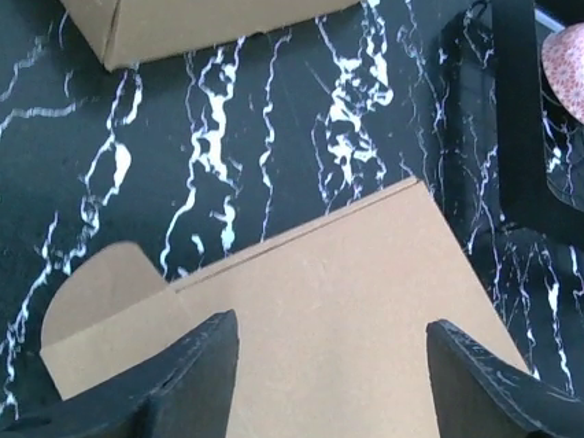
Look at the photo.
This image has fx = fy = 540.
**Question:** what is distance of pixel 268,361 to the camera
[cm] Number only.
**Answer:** 25.1

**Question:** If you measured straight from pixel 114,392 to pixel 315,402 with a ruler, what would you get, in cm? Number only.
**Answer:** 17.9

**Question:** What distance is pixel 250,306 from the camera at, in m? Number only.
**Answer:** 0.257

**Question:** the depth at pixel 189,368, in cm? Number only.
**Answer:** 10.3

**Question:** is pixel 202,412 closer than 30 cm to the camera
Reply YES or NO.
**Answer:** YES

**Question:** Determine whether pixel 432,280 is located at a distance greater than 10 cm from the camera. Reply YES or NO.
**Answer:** YES

